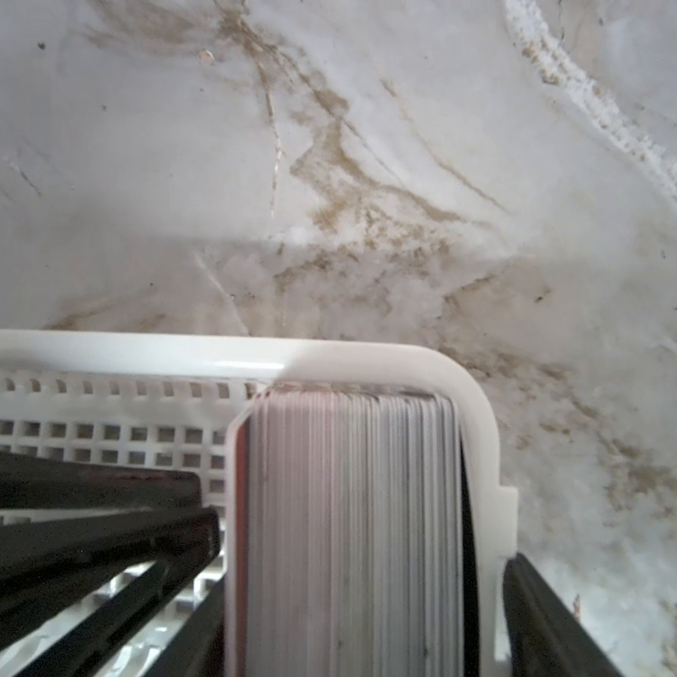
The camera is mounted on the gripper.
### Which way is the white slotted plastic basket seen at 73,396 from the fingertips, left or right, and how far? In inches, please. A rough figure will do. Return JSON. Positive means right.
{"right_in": -4}

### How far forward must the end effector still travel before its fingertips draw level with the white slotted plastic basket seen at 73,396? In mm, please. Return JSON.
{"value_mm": 51}

